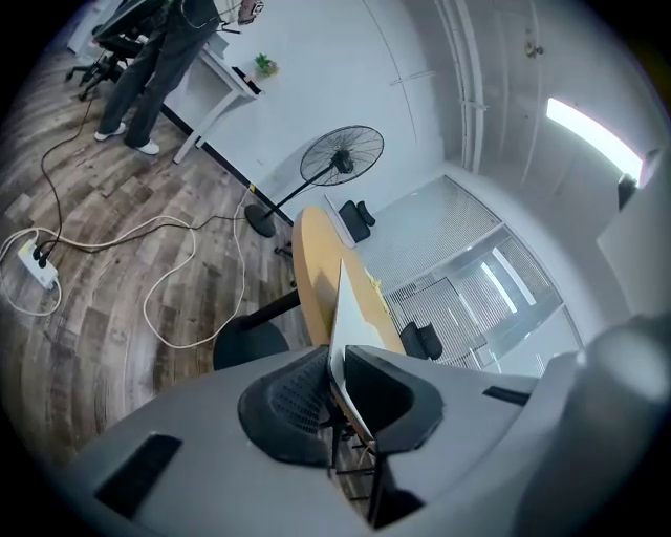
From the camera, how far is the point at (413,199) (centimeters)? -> 192.6 cm
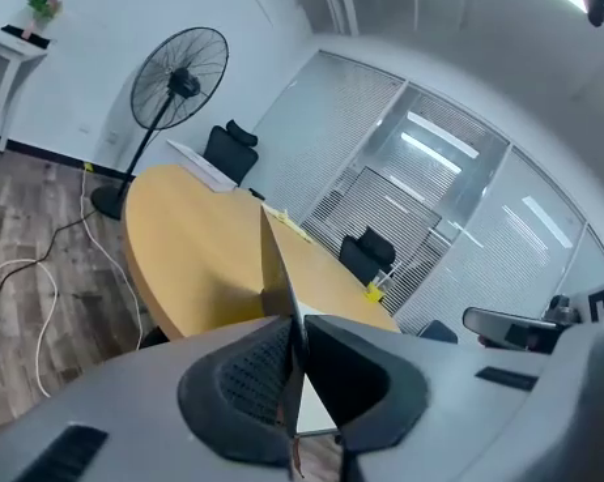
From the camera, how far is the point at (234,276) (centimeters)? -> 30.9 cm
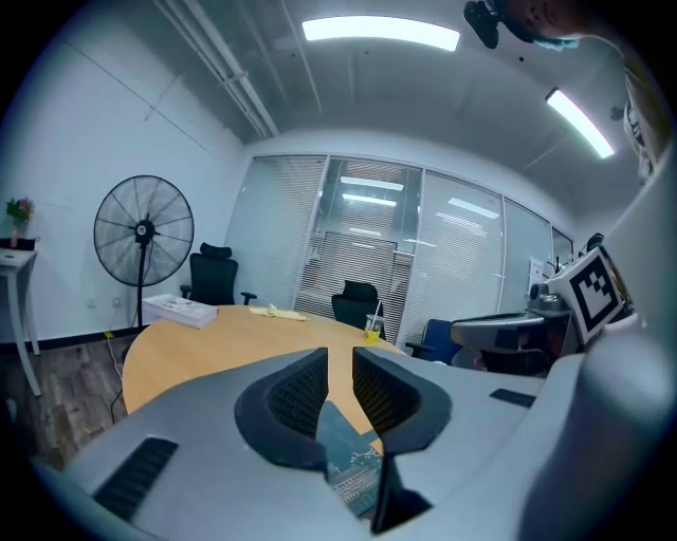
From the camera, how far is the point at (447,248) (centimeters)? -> 138.5 cm
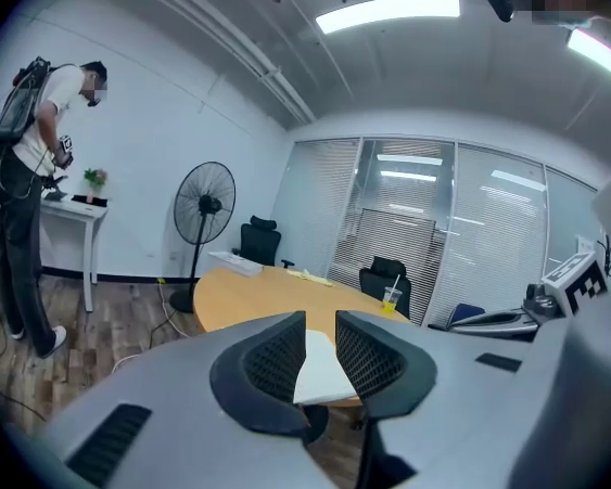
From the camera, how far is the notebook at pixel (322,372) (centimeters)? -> 29.3 cm
